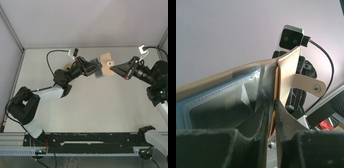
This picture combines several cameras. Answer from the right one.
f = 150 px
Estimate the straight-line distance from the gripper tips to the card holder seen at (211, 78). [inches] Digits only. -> 2.8
